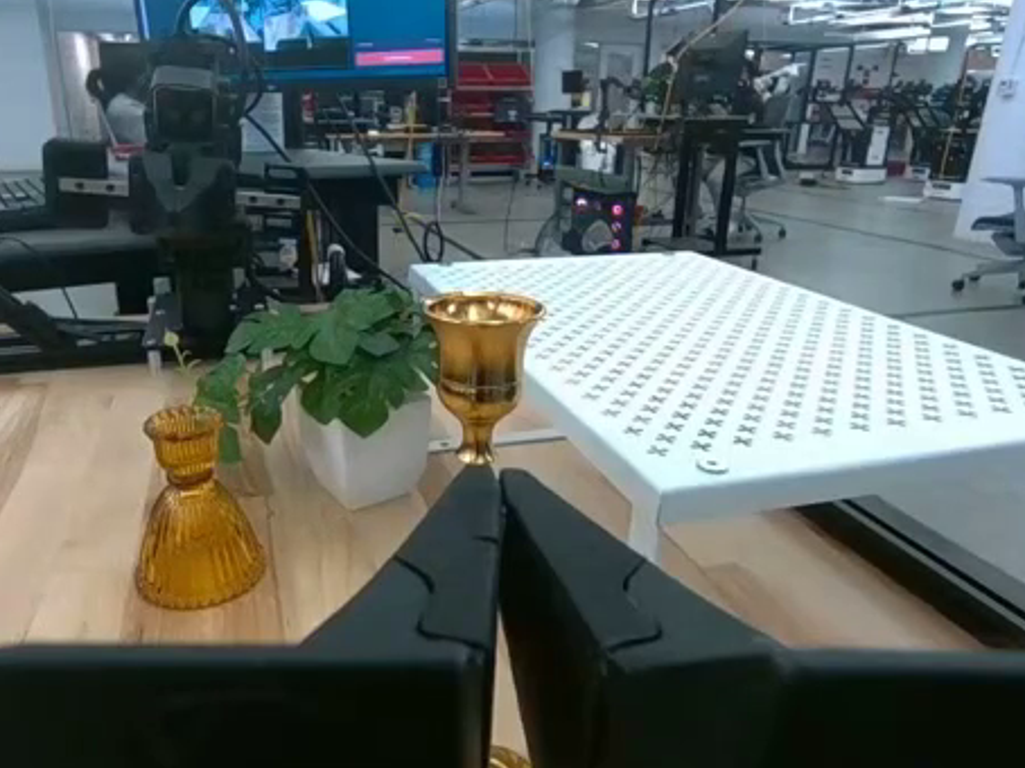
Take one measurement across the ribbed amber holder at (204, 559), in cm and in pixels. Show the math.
Actual size ≈ 10.0 cm
Edge pixels: (200, 409), (200, 606)
Apparent size = 606 − 409 = 197 px
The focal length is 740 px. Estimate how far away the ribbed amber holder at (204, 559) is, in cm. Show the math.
Distance from the camera = focal length × actual size ÷ apparent size = 740 × 10.0 ÷ 197 = 37.6 cm
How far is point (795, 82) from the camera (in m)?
4.819
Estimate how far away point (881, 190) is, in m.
5.091
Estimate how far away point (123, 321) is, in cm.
76.3
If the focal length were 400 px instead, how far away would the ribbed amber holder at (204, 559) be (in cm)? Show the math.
Distance from the camera = focal length × actual size ÷ apparent size = 400 × 10.0 ÷ 197 = 20.3 cm
